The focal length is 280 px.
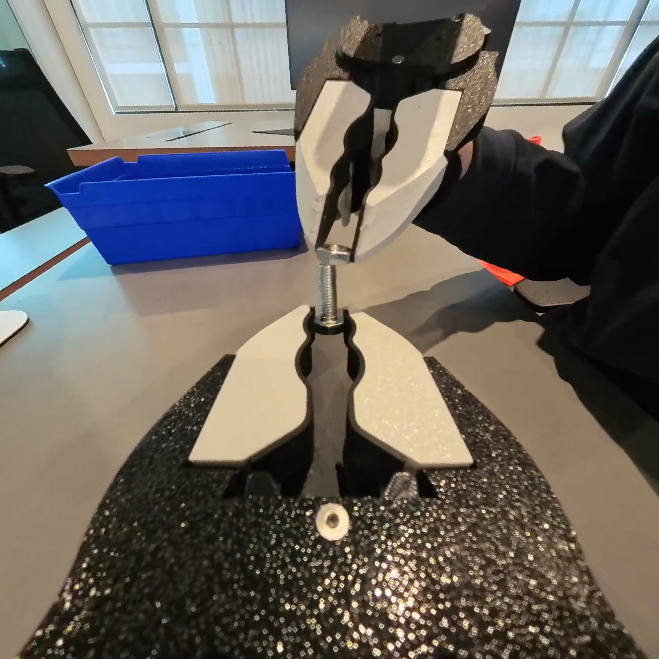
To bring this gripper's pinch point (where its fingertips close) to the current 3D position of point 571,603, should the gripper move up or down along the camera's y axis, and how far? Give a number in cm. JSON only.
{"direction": "down", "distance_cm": 5.2}

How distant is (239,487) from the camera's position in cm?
6.3

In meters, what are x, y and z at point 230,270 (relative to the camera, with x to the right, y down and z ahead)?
(-0.132, -0.078, 0.367)

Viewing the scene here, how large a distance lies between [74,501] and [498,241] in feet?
1.182

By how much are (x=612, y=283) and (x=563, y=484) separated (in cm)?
14.3

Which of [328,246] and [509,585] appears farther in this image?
[328,246]

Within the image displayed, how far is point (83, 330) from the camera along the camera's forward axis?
273 mm

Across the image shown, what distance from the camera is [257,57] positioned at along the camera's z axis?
304.5cm

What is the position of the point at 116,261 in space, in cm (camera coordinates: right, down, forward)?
(-29.2, -9.3, 37.9)

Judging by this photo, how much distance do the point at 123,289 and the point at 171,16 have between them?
4225 mm

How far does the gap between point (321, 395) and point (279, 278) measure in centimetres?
19.0

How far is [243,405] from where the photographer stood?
7.7 centimetres

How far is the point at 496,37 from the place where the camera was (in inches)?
81.50

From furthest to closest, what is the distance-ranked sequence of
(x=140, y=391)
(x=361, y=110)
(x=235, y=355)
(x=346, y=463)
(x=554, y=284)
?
(x=554, y=284), (x=140, y=391), (x=346, y=463), (x=361, y=110), (x=235, y=355)

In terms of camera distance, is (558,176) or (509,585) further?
(558,176)

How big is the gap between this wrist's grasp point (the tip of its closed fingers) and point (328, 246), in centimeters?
3.9

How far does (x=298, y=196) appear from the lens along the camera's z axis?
124 mm

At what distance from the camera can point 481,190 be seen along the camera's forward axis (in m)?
0.223

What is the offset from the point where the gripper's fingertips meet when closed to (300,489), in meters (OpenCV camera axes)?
(-0.017, 0.100, 0.014)

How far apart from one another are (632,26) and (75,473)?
5.705 metres

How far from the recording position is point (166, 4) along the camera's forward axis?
2759 mm

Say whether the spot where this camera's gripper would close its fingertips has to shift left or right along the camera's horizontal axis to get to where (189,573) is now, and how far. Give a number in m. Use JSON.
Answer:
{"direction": "left", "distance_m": 0.022}

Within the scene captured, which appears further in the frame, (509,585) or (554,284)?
(554,284)

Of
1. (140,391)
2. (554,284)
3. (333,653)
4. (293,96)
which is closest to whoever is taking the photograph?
(333,653)

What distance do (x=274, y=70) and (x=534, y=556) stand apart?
430.9cm

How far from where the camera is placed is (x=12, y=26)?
255.8 cm

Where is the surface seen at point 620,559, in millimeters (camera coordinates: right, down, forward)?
(139, 110, 132)
